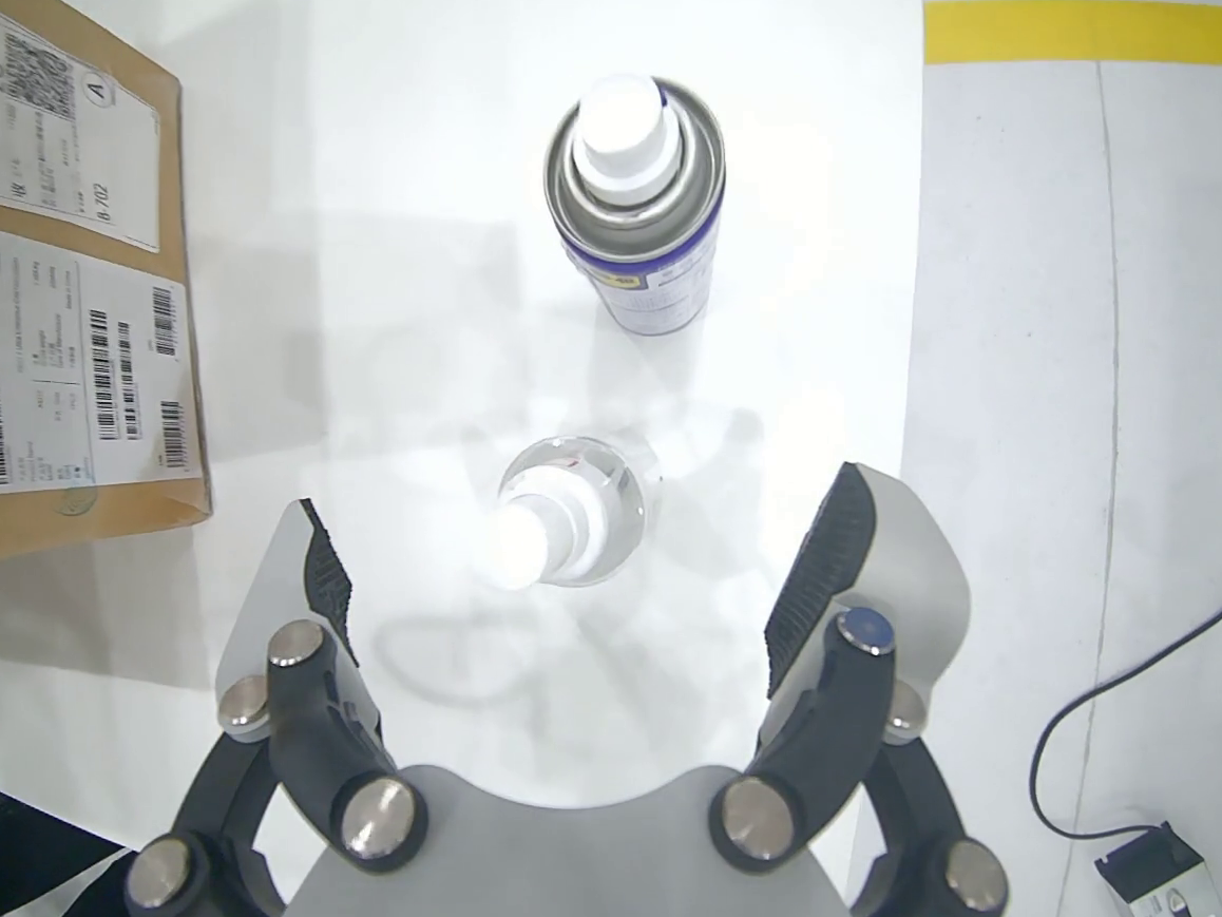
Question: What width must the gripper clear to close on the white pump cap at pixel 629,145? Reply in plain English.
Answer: roughly 2.3 cm

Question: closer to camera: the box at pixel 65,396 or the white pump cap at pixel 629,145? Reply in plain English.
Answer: The white pump cap, by the look of it.

